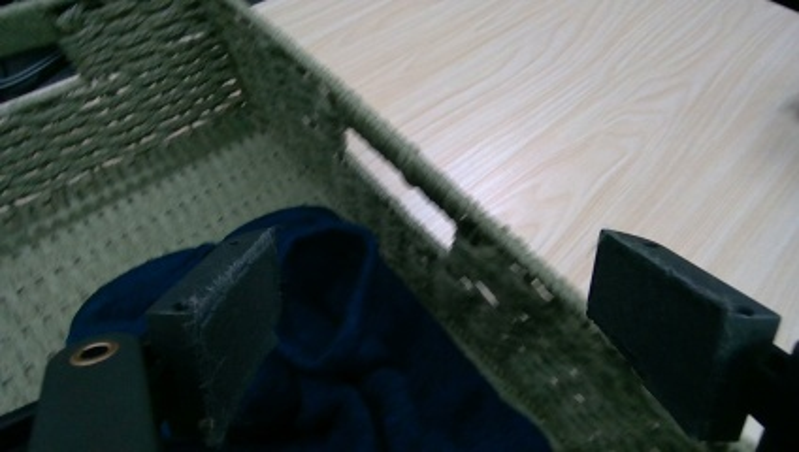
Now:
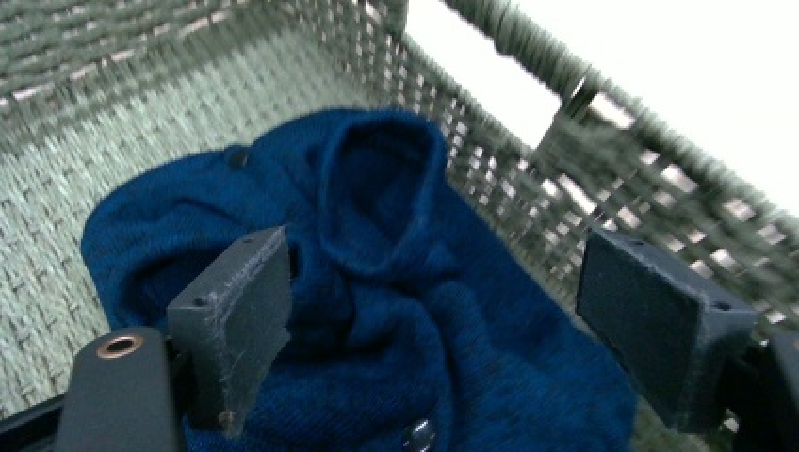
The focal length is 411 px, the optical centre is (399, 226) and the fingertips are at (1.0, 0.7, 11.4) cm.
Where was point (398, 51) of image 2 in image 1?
[342, 165]
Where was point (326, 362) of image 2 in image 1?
[279, 444]
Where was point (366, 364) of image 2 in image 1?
[313, 444]
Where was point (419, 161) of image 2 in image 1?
[358, 262]
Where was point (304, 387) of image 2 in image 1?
out of view
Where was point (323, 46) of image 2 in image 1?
[288, 147]
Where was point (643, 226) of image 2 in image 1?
[529, 322]
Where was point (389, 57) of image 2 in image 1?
[336, 168]
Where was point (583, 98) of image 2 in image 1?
[468, 226]
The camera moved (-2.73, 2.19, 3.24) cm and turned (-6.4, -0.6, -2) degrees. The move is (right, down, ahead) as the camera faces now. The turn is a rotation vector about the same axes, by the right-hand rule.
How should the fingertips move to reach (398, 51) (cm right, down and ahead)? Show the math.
Match in image 1: (342, 165)
Lens distortion: small
Without the rotation = (342, 165) rotated by (6.4, 0.6, 2) degrees = (348, 115)
Disparity in y = 115 - 51 = 64 px
Pixels from centre = 115 - 226 = -111 px
Depth = (focal length * move down - pixels from centre * move ahead) / disparity = (411 * 2.19 - (-111) * 3.24) / 64 = (900.09 - (-359.64)) / 64 = 1259.73 / 64 = 19.7 cm
Right of the camera = (x - centre x) * depth / focal length = (398 - 399) * 19.7 / 411 = 0.0 cm
Down from the camera = (y - centre y) * depth / focal length = (51 - 226) * 19.7 / 411 = -8.4 cm
From the fingertips = (right, down, depth) - fingertips = (0.0, -8.4, 19.7) - (1.0, 0.7, 11.4) = (-1.0, -9.1, 8.3) cm
Would closing now pinch that exact spot? no
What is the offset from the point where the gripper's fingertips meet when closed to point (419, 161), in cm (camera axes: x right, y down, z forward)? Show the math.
Match in image 1: (358, 262)
Lens distortion: small
Without the rotation = (358, 262) rotated by (6.4, 0.6, 2) degrees = (362, 215)
Disparity in x = 362 - 419 = -57 px
Pixels from centre = 362 - 399 = -37 px
Depth = (focal length * move right - pixels from centre * move ahead) / disparity = (411 * (-2.73) - (-37) * 3.24) / (-57) = (-1122.03 - (-119.88)) / (-57) = -1002.15 / (-57) = 17.6 cm
Right of the camera = (x - centre x) * depth / focal length = (419 - 399) * 17.6 / 411 = 0.9 cm
Down from the camera = (y - centre y) * depth / focal length = (161 - 226) * 17.6 / 411 = -2.8 cm
From the fingertips = (right, down, depth) - fingertips = (0.9, -2.8, 17.6) - (1.0, 0.7, 11.4) = (-0.1, -3.5, 6.2) cm
Would closing now pinch that exact spot? no
